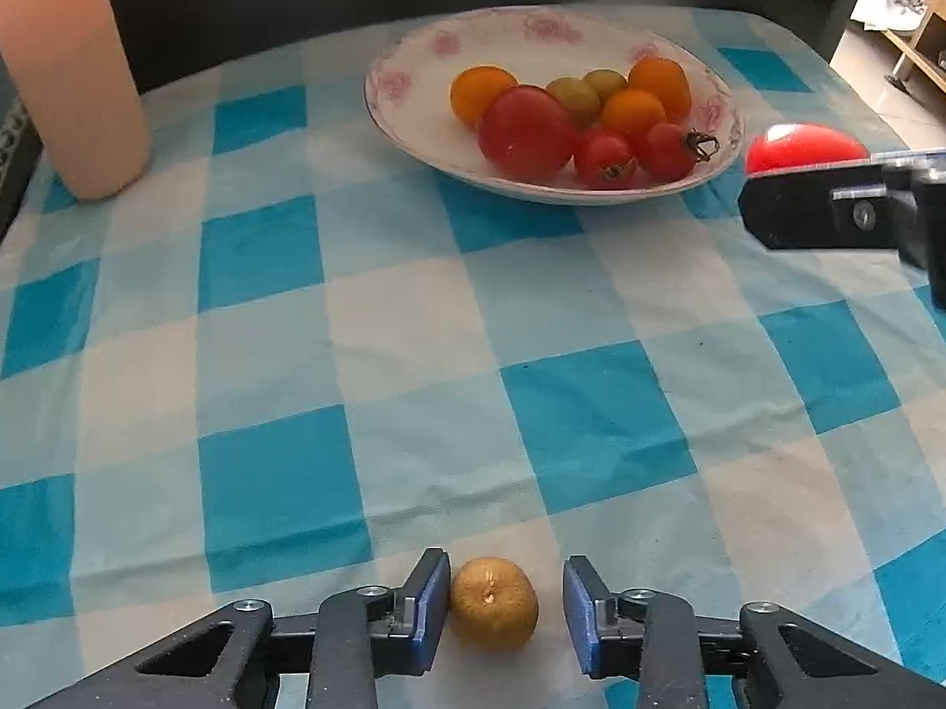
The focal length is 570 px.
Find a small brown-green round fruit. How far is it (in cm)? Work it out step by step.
Location: (494, 602)
Opposite edges: (493, 557), (493, 650)
Size in pixels = 650 - 557 = 93 px
Actual size ≈ 2.5 cm
Distance = focal length · actual size / size in pixels = 570 · 2.5 / 93 = 15.3 cm
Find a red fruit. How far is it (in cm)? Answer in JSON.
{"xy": [527, 134], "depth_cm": 20.8}
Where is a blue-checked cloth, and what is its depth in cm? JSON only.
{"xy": [305, 360], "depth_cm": 19.8}
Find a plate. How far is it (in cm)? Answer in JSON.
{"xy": [540, 45], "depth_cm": 27.5}
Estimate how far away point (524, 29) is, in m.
0.271
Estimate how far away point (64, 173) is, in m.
0.202
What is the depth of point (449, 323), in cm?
20.9
